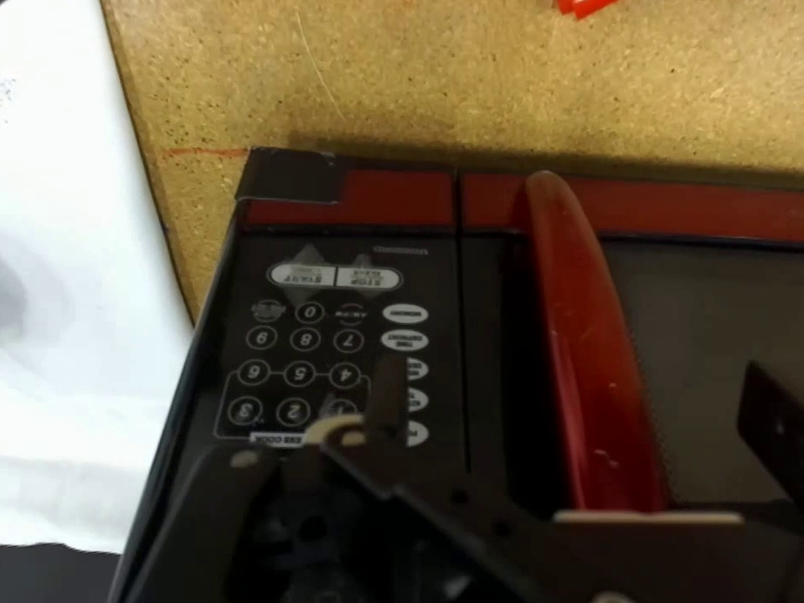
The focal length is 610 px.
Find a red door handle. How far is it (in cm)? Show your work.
Pixel: (597, 369)
Edges: (549, 349), (630, 335)
Apparent span = sqrt((630 - 549)**2 + (349 - 335)**2) = 82 px
Actual span ~ 2.5 cm
Distance = focal length * actual span / apparent span = 610 * 2.5 / 82 = 18.6 cm
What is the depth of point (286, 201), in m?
0.267
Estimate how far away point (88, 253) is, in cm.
36.8
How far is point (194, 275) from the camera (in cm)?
39.0
